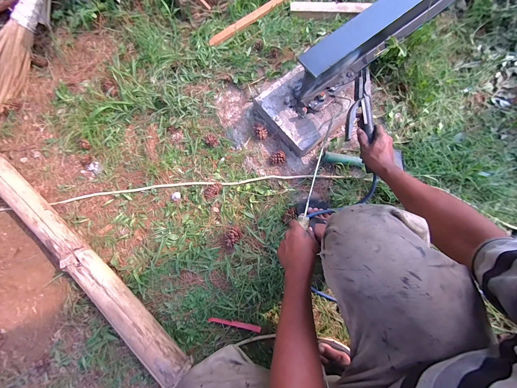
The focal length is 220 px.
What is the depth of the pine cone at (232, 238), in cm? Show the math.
Edge pixels: (225, 244), (241, 231)
True span ≈ 6.4 cm
Span in the image = √((241 − 225)² + (244 − 231)²) = 21 px
Depth = focal length × true span ÷ span in the image = 220 × 6.4 ÷ 21 = 67.0 cm
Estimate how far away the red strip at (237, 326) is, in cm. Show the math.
Edge pixels: (208, 318), (261, 329)
True span ≈ 15.7 cm
Span in the image = √((261 − 208)² + (329 − 318)²) = 54 px
Depth = focal length × true span ÷ span in the image = 220 × 15.7 ÷ 54 = 64.0 cm
